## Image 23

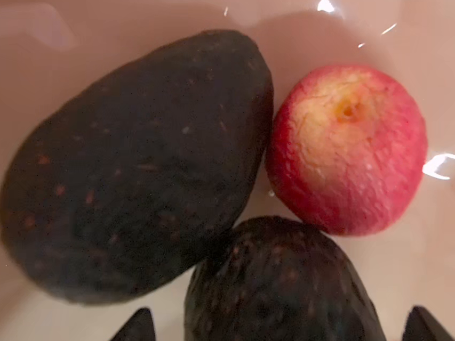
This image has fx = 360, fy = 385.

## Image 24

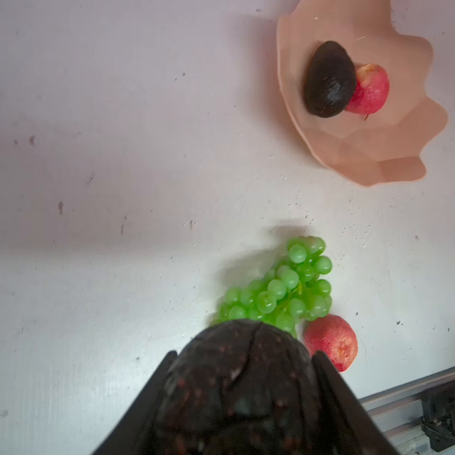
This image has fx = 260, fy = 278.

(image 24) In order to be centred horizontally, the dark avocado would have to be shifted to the left.
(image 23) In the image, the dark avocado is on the left.
